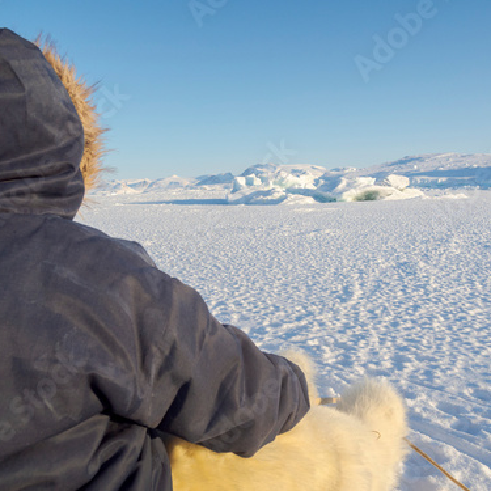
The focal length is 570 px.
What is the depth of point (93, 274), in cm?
87.2
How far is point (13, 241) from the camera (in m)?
0.864
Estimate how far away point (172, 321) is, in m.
0.892
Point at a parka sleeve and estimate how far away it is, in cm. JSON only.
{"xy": [208, 375], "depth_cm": 92.9}
